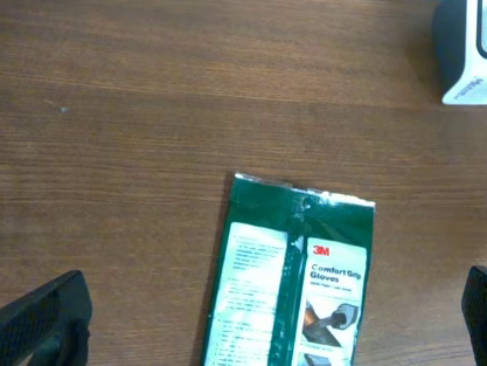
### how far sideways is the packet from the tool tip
1.4 centimeters right

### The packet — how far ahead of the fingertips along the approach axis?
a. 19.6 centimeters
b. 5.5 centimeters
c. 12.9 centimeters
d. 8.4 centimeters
a

